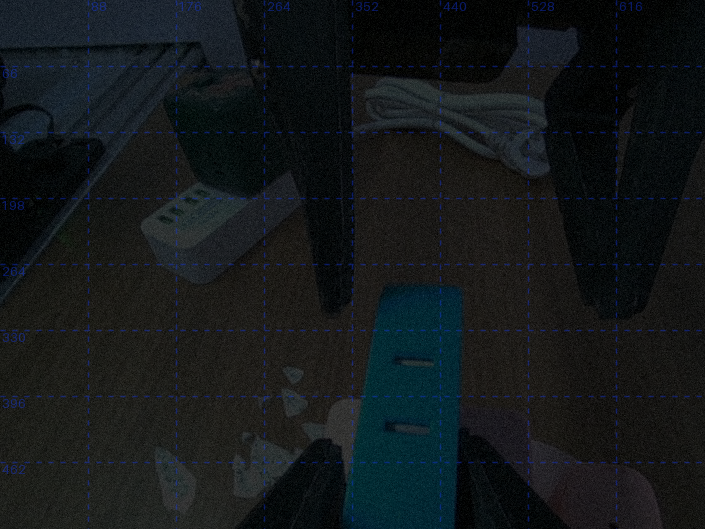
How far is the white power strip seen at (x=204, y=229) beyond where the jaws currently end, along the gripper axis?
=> 21.0 cm
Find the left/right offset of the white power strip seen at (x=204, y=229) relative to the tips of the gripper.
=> 11.8 cm left
